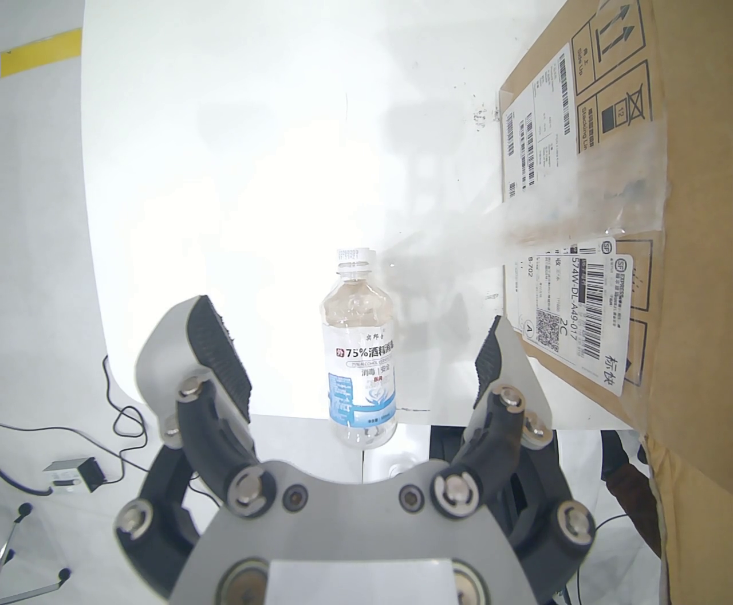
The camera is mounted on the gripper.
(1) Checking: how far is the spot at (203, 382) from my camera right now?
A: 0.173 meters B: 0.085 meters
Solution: B: 0.085 meters
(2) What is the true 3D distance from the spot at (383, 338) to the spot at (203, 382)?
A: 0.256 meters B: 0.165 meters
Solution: B: 0.165 meters
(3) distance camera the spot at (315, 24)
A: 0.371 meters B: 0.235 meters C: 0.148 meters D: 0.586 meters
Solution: B: 0.235 meters
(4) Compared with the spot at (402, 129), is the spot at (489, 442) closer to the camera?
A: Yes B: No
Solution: A: Yes
